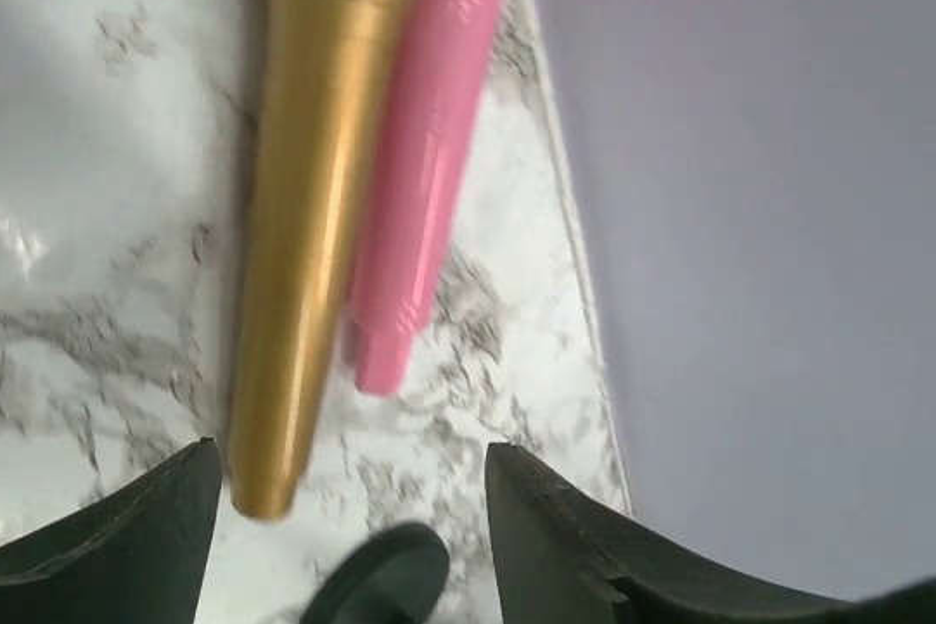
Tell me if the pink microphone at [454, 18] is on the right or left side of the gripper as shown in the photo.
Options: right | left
right

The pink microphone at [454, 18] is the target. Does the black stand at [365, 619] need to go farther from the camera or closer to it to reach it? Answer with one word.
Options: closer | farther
closer

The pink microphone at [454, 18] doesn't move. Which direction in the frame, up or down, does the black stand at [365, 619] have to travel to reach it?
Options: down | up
up

